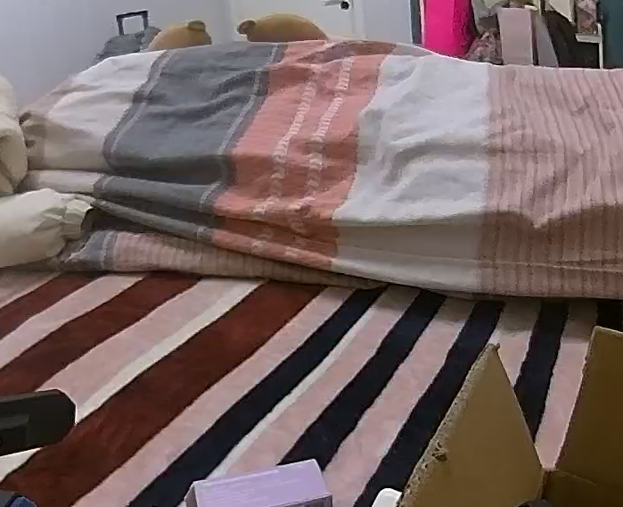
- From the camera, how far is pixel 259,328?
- 0.566 m
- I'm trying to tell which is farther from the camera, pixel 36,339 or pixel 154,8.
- Pixel 154,8
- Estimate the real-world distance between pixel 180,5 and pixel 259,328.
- 3.023 m
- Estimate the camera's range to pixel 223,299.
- 0.623 m
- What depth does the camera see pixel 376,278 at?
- 0.597 m
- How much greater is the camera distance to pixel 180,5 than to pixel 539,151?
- 2.479 m
